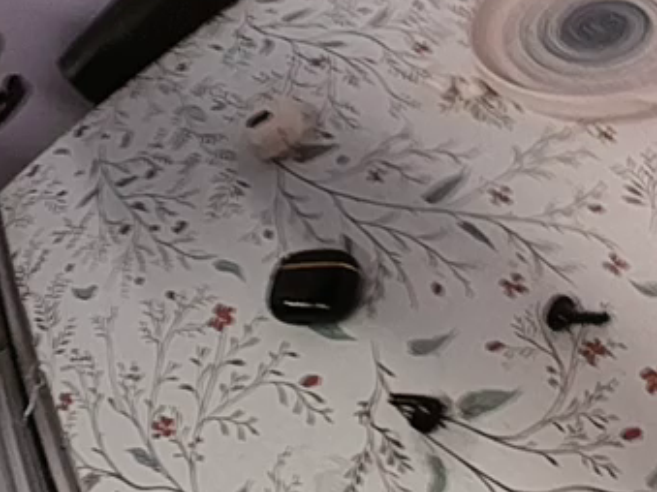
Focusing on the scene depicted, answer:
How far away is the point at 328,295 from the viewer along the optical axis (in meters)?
0.361

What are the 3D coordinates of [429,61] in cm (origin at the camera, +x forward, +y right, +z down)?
(47.1, 7.4, -13.6)

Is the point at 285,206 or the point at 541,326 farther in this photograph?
the point at 285,206

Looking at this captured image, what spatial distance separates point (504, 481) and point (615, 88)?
24.2cm

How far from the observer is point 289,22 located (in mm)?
585

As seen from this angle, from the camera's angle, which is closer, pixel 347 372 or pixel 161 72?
pixel 347 372

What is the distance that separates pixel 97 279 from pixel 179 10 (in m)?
0.308

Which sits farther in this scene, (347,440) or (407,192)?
(407,192)

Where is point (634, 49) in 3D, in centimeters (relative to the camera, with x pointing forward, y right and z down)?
(38.2, 19.8, -12.6)

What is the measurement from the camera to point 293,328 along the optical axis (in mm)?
378

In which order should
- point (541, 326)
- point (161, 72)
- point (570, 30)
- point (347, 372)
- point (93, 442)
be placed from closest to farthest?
point (541, 326) < point (347, 372) < point (93, 442) < point (570, 30) < point (161, 72)

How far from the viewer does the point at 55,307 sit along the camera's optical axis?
0.479 meters

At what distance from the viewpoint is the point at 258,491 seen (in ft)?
1.065

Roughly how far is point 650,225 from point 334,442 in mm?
199

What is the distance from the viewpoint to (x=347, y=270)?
0.363 m

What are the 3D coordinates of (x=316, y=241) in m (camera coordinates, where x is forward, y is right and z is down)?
(0.410, -0.007, -0.003)

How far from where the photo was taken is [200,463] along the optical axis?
34.7 cm

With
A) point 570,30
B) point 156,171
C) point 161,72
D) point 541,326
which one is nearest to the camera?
point 541,326

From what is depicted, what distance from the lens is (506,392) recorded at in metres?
0.303

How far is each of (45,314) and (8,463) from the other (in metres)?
0.123

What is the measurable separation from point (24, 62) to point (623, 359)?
0.644 m

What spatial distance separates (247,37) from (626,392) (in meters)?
0.471

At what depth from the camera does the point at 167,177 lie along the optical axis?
1.694 ft
